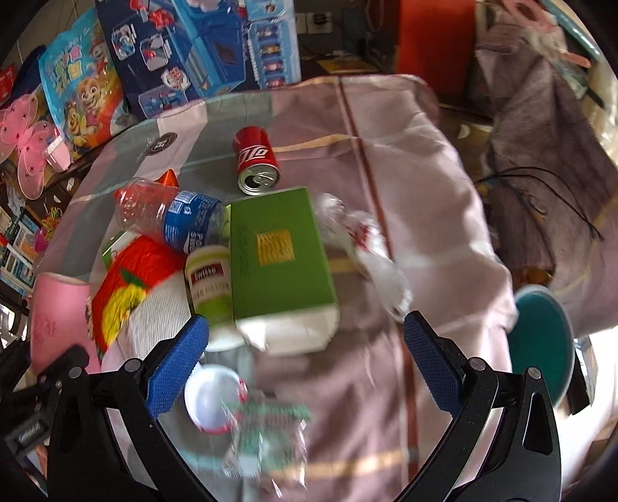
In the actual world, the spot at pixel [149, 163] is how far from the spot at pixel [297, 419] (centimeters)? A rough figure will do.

50cm

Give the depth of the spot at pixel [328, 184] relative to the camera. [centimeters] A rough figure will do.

30cm

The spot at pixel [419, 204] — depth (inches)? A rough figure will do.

10in

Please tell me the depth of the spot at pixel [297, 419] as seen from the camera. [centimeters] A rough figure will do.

17cm

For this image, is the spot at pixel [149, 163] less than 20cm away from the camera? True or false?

false

